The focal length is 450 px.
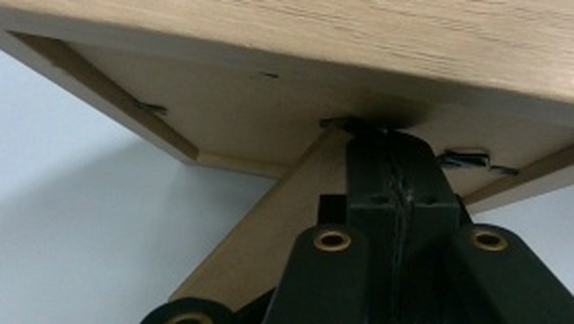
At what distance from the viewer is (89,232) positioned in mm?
168

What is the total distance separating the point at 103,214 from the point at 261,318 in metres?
0.119

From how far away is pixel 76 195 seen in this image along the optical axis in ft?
0.579

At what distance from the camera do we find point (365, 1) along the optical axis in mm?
63

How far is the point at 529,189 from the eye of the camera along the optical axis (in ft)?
0.430

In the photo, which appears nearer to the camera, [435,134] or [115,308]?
[435,134]

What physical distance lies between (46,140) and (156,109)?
0.078 m

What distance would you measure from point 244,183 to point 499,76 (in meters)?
0.122

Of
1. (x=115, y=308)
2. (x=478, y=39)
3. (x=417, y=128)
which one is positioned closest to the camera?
(x=478, y=39)

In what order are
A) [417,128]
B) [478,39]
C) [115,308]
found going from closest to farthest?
[478,39]
[417,128]
[115,308]

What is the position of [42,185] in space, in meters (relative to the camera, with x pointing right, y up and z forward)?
(-0.092, -0.009, 0.180)

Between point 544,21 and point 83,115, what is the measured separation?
0.598 ft

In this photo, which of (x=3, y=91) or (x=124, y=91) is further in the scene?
(x=3, y=91)

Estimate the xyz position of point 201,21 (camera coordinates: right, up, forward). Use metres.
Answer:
(-0.014, 0.023, 0.075)

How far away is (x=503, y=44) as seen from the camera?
0.235 ft

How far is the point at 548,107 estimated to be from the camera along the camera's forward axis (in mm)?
74

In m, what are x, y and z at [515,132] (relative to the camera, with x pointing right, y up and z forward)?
(0.056, 0.007, 0.103)

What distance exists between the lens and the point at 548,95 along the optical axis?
0.071 m

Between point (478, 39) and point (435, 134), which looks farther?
point (435, 134)

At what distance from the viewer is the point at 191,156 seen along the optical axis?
17.7cm

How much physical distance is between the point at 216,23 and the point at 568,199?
16.4 centimetres

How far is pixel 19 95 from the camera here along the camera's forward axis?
206 mm

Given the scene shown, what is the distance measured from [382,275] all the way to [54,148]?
158 millimetres
